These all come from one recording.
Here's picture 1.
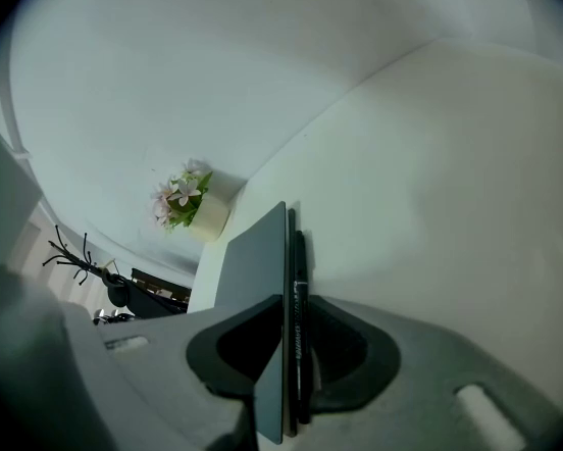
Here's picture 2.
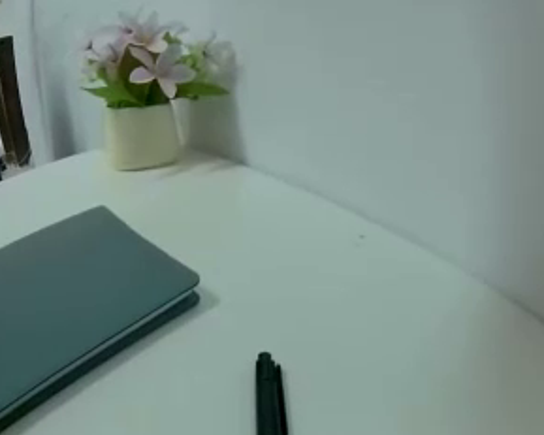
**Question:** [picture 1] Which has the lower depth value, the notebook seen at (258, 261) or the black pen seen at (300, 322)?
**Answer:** The black pen.

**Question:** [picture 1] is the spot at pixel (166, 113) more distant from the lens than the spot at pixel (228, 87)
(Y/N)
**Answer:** Y.

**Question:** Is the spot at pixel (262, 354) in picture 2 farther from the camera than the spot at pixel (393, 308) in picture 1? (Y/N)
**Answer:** Y.

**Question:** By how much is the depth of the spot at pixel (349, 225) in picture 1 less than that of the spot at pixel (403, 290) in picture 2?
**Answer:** 0.096 m.

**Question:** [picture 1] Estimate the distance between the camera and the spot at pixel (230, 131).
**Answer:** 0.313 m.

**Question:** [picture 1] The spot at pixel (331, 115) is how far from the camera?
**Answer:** 0.225 m.

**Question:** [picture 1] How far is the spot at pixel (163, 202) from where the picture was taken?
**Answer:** 0.323 m.

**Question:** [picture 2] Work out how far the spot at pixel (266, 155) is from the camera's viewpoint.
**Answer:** 0.398 m.

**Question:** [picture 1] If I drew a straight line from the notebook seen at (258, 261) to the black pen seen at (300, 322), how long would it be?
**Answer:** 0.072 m.

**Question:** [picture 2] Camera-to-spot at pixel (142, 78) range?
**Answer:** 0.310 m.

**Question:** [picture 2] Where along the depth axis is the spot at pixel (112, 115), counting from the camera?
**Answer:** 0.349 m.

